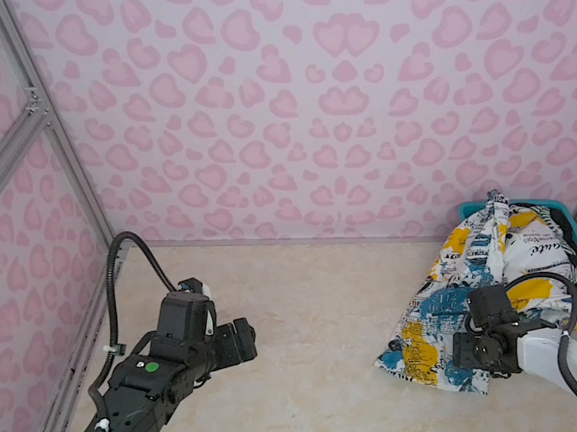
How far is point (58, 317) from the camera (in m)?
1.042
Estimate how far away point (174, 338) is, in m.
0.613
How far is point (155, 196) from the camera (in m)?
1.161
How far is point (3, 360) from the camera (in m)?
0.864
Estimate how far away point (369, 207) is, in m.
1.189
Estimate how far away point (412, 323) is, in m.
1.043
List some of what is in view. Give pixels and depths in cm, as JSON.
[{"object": "white yellow blue printed garment", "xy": [496, 244], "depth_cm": 95.5}, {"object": "teal plastic laundry basket", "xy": [465, 210], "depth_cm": 115.9}]
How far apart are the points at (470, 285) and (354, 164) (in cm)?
37.5
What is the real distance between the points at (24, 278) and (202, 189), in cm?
42.3
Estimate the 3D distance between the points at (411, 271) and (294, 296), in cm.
29.8
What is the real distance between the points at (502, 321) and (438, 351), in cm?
25.1
